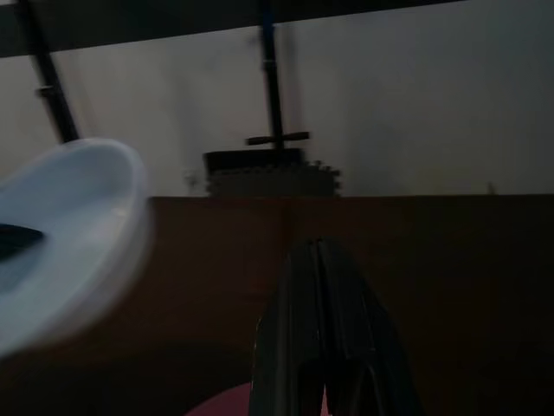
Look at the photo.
### How far into the scene is the spot at (67,256), counting from the camera? Tell me briefly.
The depth is 25.4 cm.

### Determine whether the spot at (501,260) is positioned at a distance of less than 22 cm from the camera.
No

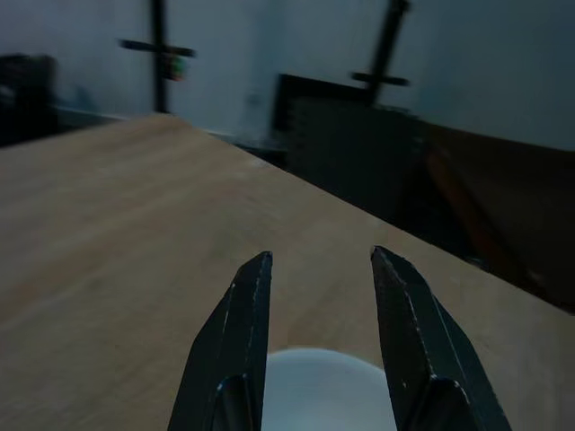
### How far into the scene is the spot at (18,312), counting from the camera? Tell me briefly.
The depth is 25.2 cm.

### Determine whether the spot at (28,417) is positioned at a distance of less than 9 cm from the camera.
No

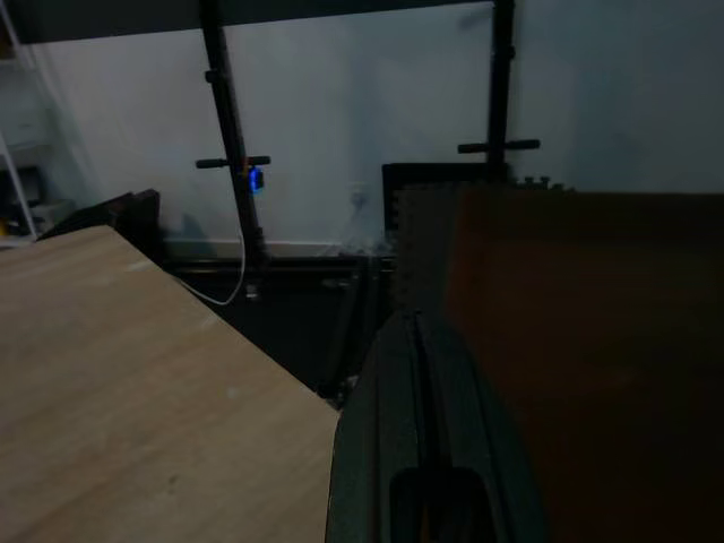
### How far into the scene is the spot at (212,364), counting from the camera? Tell me briefly.
The depth is 33.5 cm.

### Determine whether the spot at (149,292) is positioned at a distance of less than 27 cm from the camera.
No

